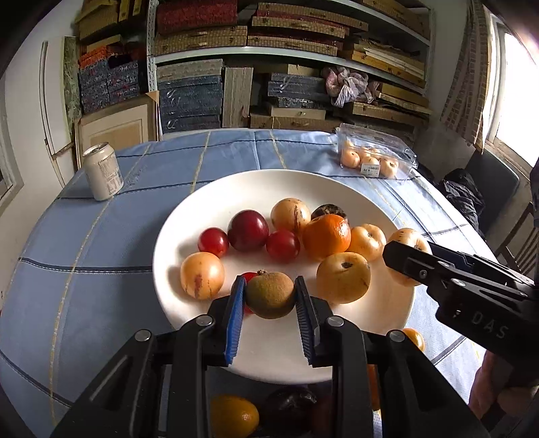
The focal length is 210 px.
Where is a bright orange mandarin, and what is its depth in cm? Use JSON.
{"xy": [326, 236], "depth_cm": 17.9}
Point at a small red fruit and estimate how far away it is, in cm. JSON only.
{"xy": [212, 241], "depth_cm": 18.4}
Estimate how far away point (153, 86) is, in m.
0.850
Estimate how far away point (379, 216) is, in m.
0.231
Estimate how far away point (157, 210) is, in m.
0.259
